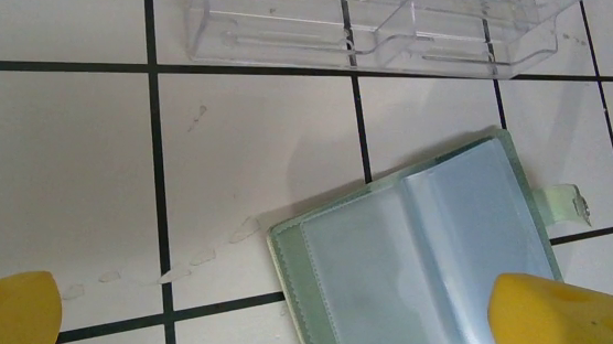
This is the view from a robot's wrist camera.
[request] Say whether the arm needs to shift left or right to align with the card holder at [418, 282].
[reply] right
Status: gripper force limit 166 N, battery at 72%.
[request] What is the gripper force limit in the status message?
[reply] The gripper force limit is 166 N.
[request] Robot, how far forward along the approach axis is the card holder at [418, 282] from your fingertips (millimeters)?
[reply] 83
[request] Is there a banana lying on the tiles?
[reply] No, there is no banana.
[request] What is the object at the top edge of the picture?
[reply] It is a clear plastic holder with compartments.
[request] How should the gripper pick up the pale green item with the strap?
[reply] Grip it gently by an edge.
